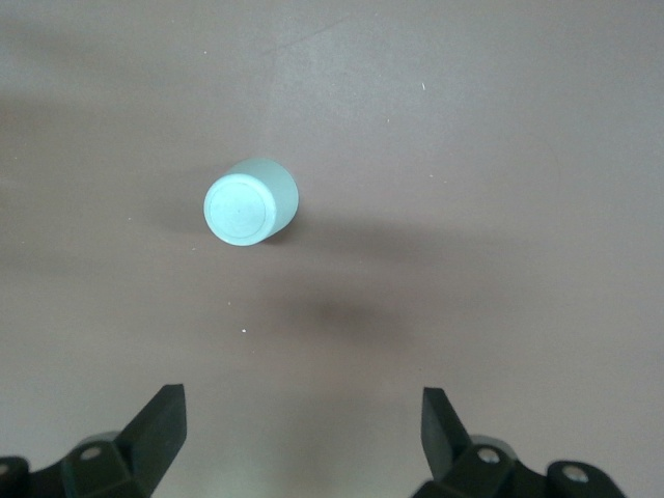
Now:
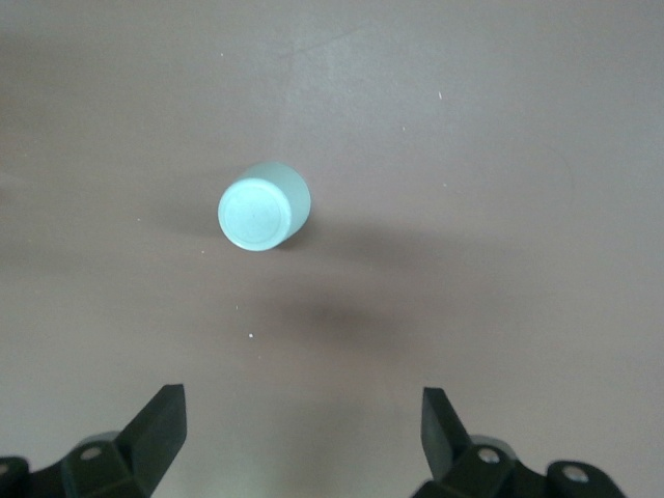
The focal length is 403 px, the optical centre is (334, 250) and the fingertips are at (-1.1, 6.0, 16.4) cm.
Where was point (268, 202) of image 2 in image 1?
[253, 198]
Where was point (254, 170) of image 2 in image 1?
[240, 166]
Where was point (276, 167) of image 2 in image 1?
[262, 163]
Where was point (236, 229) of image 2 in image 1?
[221, 225]
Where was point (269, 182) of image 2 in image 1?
[253, 177]
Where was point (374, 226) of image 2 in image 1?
[362, 219]
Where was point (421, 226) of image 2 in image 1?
[410, 218]
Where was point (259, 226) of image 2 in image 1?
[245, 221]
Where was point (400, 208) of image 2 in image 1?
[388, 200]
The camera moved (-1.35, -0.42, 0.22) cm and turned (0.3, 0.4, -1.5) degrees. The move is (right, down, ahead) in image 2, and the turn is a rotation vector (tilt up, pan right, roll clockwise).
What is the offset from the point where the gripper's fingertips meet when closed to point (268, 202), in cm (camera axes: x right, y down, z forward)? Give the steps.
Same point in image 1: (253, 198)
Lens distortion: small, but the point shifts too little to triangulate reliably
Depth by eye ≈ 30.2 cm
Right of the camera = (x - centre x) × depth / focal length = (268 - 334) × 30.2 / 403 = -4.9 cm
Down from the camera = (y - centre y) × depth / focal length = (202 - 250) × 30.2 / 403 = -3.6 cm
From the fingertips = (right, down, depth) - fingertips = (-4.9, -3.6, 30.2) - (-1.1, 6.0, 16.4) = (-3.8, -9.6, 13.8) cm
Is that point where the fingertips would close? no
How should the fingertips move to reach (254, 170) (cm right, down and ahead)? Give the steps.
Same point in image 1: (240, 166)
Lens distortion: small
With the camera's turn undone = (240, 166) rotated by (-0.3, -0.4, 1.5) degrees = (239, 166)
Parallax in x = 239 - 254 = -15 px
Pixels from centre = 239 - 334 = -95 px
Depth = (focal length × move right - pixels from centre × move ahead) / parallax = (403 × (-1.35) - (-95) × 0.22) / (-15) = (-544.05 - (-20.9)) / (-15) = -523.15 / (-15) = 34.9 cm
Right of the camera = (x - centre x) × depth / focal length = (254 - 334) × 34.9 / 403 = -6.9 cm
Down from the camera = (y - centre y) × depth / focal length = (170 - 250) × 34.9 / 403 = -6.9 cm
From the fingertips = (right, down, depth) - fingertips = (-6.9, -6.9, 34.9) - (-1.1, 6.0, 16.4) = (-5.8, -12.9, 18.5) cm
Is that point where the fingertips would close? no
